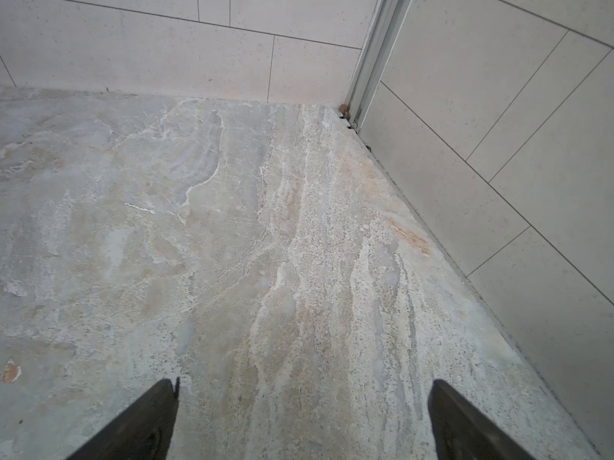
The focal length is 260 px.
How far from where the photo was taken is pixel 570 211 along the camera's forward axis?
0.718ft

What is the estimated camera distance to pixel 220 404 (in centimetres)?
14.5

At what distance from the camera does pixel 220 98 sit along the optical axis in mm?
381

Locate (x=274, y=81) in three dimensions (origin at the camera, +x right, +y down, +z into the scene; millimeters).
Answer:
(-51, -211, 400)

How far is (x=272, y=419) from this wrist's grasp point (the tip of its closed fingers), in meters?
0.07

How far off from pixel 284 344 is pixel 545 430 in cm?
19.3

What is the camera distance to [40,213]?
0.639 feet

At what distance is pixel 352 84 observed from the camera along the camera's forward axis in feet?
1.43

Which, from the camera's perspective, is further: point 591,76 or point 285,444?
point 591,76

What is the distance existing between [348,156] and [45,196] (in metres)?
0.31

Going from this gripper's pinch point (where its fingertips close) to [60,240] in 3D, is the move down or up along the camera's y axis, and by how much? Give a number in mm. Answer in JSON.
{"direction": "up", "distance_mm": 47}

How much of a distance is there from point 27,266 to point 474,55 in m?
0.43

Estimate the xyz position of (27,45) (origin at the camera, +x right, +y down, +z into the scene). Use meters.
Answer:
(-0.298, -0.184, 0.274)

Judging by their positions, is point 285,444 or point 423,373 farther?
point 423,373

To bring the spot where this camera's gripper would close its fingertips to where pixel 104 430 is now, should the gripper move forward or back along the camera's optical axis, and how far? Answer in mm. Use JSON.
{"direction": "back", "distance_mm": 28}

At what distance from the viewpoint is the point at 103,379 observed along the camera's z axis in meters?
0.14

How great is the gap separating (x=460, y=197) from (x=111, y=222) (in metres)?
0.35

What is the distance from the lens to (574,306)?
221 mm

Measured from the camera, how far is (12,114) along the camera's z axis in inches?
10.21

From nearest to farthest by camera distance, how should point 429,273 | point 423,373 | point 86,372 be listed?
point 86,372
point 423,373
point 429,273

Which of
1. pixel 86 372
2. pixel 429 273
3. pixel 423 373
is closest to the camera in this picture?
pixel 86 372

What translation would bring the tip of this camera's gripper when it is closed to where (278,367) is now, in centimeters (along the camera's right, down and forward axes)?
(-1.7, 3.0, 7.2)

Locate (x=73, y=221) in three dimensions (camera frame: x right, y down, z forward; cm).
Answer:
(-18.2, -0.6, 19.7)

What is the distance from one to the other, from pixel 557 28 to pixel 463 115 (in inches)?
3.40

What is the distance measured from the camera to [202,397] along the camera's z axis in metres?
0.14

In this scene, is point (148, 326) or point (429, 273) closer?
point (148, 326)

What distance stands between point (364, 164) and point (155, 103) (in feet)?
0.92
